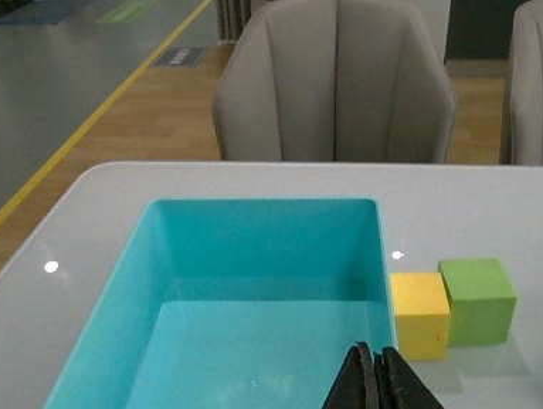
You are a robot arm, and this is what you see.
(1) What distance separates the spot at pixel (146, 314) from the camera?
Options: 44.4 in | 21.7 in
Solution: 21.7 in
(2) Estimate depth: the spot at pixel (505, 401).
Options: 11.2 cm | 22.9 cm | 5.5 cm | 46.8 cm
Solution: 46.8 cm
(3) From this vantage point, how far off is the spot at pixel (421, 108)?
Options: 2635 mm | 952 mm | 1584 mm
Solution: 952 mm
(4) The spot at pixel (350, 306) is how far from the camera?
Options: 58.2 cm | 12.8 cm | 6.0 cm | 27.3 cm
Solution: 58.2 cm
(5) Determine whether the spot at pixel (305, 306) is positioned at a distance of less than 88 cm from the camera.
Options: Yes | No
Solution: Yes
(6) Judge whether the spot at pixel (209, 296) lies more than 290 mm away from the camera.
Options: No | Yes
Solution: Yes
